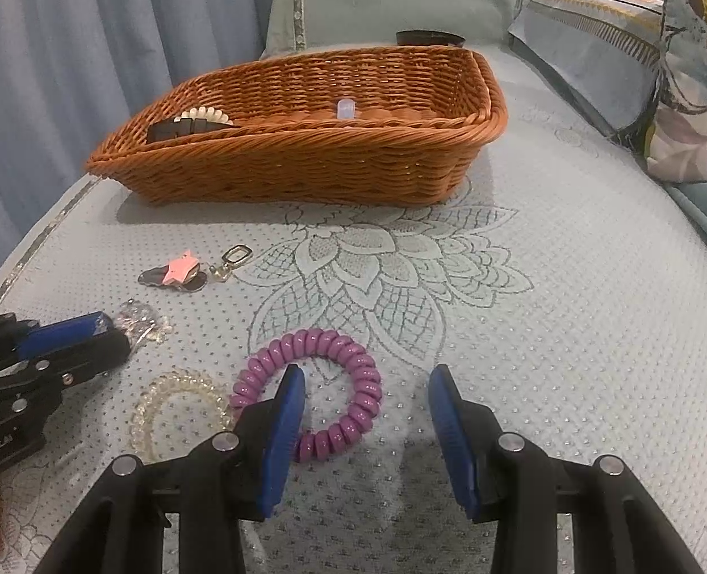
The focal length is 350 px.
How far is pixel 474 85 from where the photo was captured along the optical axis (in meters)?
0.183

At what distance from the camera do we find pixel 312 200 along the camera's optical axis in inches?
8.27

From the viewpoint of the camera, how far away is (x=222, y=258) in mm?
181

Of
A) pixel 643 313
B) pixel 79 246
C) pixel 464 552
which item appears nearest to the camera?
pixel 464 552

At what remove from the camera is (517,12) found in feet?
2.224

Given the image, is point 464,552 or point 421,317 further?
point 421,317

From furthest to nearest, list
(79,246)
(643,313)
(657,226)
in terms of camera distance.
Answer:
(79,246) → (657,226) → (643,313)

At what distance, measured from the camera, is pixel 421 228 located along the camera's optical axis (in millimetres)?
186

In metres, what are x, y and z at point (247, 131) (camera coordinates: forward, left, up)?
(0.157, 0.054, 0.077)

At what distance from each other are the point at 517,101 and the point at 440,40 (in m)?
0.562

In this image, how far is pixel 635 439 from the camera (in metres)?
0.097

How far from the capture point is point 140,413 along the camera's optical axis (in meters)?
0.126

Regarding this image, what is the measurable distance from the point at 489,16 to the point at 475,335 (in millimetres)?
1028

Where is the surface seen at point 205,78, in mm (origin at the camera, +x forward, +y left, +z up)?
(296, 158, 219)

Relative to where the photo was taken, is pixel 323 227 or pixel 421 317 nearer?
pixel 421 317

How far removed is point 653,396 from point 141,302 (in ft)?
0.872

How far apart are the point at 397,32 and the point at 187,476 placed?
1.020m

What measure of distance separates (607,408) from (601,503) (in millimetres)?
78

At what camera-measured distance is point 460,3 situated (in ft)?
2.345

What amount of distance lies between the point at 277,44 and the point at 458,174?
1.046 metres

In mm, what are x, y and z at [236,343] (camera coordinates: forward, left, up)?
(146, 51, -25)

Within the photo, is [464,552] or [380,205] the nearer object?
[464,552]

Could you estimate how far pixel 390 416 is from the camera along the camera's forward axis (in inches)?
4.66
